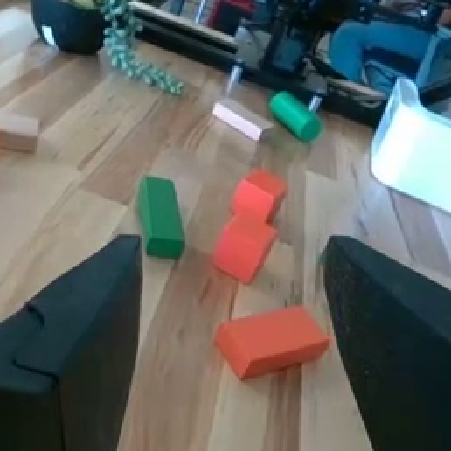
<question>How does the green cube seen at (163,231) compare with the green bar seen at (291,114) in distance from the camera? Answer closer or farther.</question>
<answer>closer</answer>
<question>Does the green bar lie closer to the camera than the red block seen at (271,341), or farther from it?</question>
<answer>farther</answer>
<question>Is the 6 cm opening of the gripper too small for the red block seen at (271,341)?</question>
<answer>no</answer>
<question>Compared with the green cube seen at (163,231), which side is the green bar on in the image, left or right?</question>
<answer>right</answer>
<question>In the camera view, which way is the red block seen at (271,341) from the green cube seen at (163,231): left or right?</question>
<answer>right</answer>
